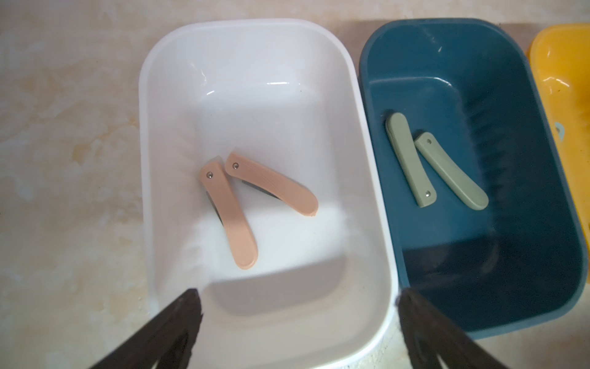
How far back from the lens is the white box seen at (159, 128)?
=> 0.160 metres
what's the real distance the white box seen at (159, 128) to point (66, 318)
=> 0.173 metres
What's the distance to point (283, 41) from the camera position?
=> 0.182 metres
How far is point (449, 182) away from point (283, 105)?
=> 0.196 metres
